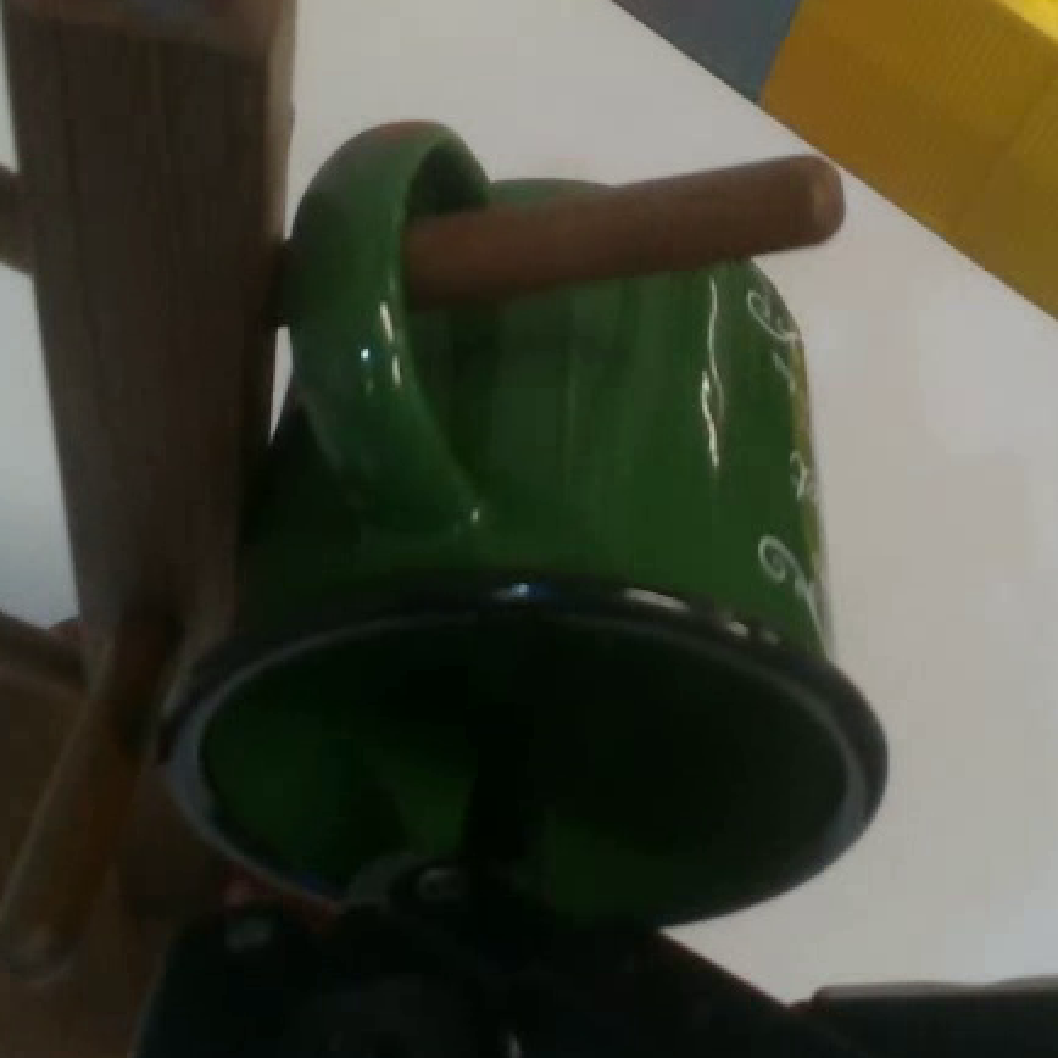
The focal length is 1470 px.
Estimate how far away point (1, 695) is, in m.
0.381
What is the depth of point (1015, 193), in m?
0.886
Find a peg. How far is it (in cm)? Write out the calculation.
Location: (620, 223)
Opposite edges: (403, 265), (841, 194)
Span in the image = sqrt((841 - 403)**2 + (265 - 194)**2) = 444 px
True span ~ 4.5 cm
Depth = focal length * true span / span in the image = 1470 * 4.5 / 444 = 14.9 cm
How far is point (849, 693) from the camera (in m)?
0.166
